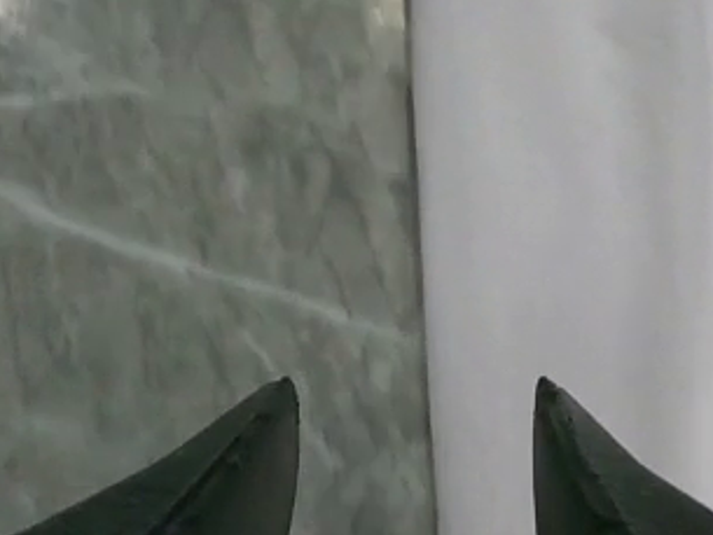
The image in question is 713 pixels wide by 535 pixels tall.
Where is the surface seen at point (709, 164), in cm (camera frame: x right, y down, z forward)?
(9.7, -2.8, 24.6)

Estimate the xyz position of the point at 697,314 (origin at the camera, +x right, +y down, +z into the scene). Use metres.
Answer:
(0.096, 0.013, 0.251)

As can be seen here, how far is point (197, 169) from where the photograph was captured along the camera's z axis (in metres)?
0.238

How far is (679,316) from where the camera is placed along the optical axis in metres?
0.250

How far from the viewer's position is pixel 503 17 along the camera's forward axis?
238 millimetres

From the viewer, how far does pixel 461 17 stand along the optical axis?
0.238 meters

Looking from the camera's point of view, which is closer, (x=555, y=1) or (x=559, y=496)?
(x=559, y=496)

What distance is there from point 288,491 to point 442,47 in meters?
0.137

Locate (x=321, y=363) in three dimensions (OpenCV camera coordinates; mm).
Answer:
(-9, 26, 247)

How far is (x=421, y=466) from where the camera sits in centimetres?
25.3

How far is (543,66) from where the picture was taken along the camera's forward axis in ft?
0.785

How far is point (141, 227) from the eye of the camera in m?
0.239

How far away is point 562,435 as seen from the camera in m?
0.117

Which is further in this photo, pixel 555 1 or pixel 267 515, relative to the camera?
pixel 555 1

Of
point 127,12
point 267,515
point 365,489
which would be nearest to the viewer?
point 267,515

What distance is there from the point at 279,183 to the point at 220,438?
5.05 inches

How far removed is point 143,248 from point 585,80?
12.3 centimetres

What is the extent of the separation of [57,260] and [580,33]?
14.6 centimetres

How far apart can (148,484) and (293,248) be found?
0.143 metres

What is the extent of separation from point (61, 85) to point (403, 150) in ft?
0.282

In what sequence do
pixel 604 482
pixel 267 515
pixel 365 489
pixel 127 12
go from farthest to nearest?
pixel 365 489
pixel 127 12
pixel 267 515
pixel 604 482

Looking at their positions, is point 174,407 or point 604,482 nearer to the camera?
point 604,482

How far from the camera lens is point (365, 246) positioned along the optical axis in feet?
0.803
